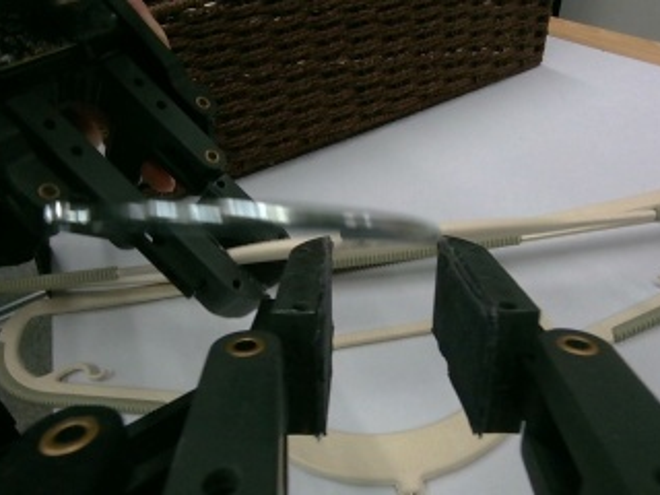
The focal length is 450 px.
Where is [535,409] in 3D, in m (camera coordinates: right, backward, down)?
(0.033, -0.070, 0.026)

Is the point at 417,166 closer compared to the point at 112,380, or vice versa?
the point at 112,380

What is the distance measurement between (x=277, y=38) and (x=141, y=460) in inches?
11.04

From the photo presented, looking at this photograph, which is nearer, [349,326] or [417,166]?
[349,326]

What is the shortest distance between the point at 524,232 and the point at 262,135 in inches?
7.41

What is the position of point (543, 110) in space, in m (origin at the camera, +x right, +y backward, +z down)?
(0.168, -0.344, -0.108)

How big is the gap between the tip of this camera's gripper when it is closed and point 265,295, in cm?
5.1

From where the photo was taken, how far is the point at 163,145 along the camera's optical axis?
0.162 meters

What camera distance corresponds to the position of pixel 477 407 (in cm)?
7.9

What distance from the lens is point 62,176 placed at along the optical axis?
5.06 inches

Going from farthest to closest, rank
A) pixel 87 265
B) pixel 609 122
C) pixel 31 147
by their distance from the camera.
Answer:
pixel 609 122, pixel 87 265, pixel 31 147

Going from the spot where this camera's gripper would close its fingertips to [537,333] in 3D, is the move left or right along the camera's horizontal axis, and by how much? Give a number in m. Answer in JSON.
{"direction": "right", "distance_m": 0.021}

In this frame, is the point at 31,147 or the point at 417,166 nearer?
the point at 31,147

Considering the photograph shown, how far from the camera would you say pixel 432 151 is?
326mm

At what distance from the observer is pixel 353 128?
1.150 ft

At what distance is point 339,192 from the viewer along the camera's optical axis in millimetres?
307

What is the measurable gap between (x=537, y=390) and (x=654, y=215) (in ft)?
0.717

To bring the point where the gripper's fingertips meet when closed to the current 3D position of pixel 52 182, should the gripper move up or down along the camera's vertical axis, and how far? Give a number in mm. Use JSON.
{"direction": "up", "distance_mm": 24}

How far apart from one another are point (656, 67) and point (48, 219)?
0.453 metres

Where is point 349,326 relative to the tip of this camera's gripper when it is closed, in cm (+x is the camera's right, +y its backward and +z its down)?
(-0.3, -11.0, 3.3)

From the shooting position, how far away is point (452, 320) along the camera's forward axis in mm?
92

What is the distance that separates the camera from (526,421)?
7.4 cm

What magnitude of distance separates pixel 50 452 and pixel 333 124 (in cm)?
31.1

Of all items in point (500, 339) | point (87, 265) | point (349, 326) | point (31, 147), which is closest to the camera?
point (500, 339)

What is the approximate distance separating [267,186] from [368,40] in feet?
0.417

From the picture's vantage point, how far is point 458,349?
3.47 inches

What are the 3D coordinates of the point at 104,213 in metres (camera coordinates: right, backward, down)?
(-0.063, -0.128, -0.010)
